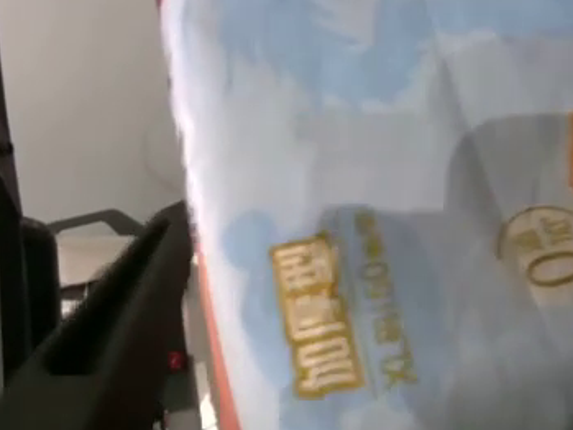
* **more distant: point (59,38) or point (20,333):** Point (59,38).
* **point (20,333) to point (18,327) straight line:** 0.005 m.
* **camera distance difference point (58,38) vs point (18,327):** 0.707 m.
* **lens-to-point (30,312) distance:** 0.385 m.
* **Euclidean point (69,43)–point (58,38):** 0.028 m.
